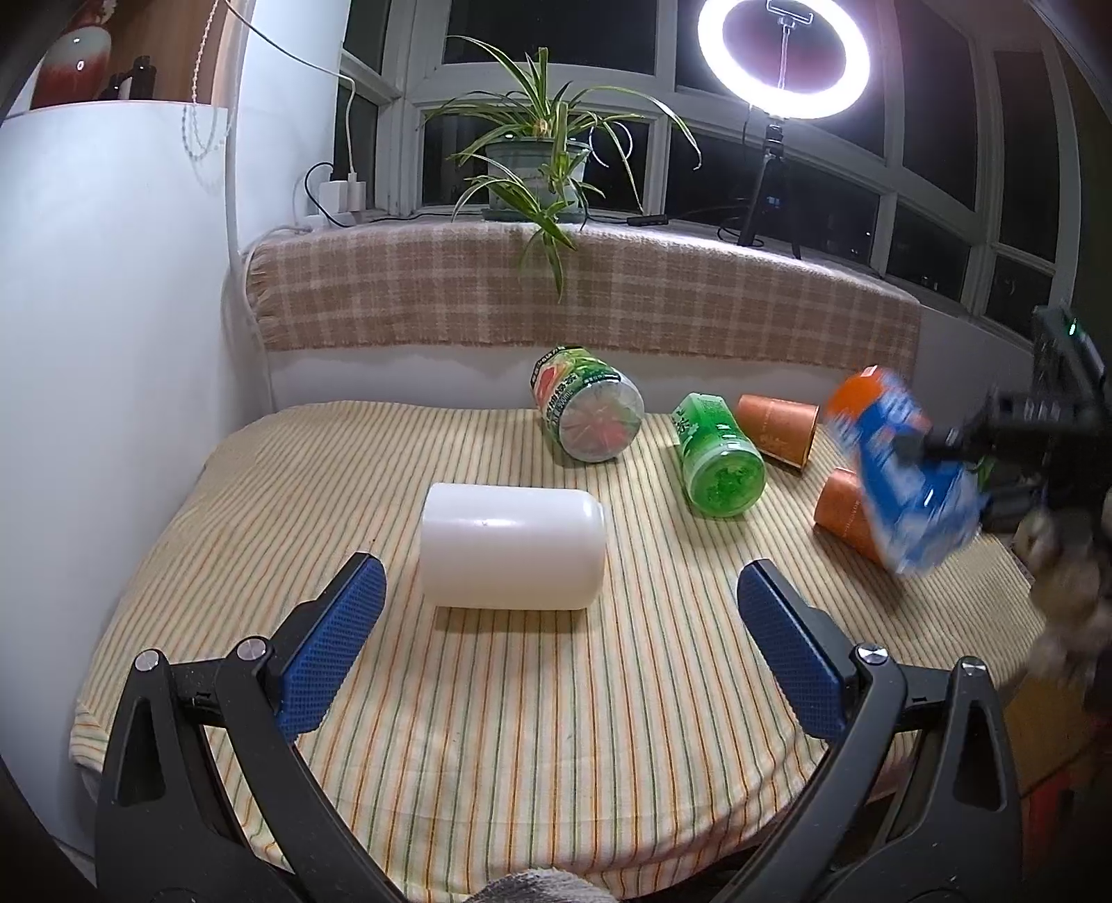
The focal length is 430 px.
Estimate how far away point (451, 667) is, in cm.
20.6
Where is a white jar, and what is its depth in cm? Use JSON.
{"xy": [513, 547], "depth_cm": 21.1}
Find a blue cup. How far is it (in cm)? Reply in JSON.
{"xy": [901, 473], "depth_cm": 17.1}
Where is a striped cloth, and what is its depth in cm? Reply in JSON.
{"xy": [487, 730], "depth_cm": 17.5}
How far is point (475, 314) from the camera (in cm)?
44.4
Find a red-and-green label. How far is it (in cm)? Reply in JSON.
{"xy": [564, 380], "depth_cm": 35.7}
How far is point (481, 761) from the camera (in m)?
0.160
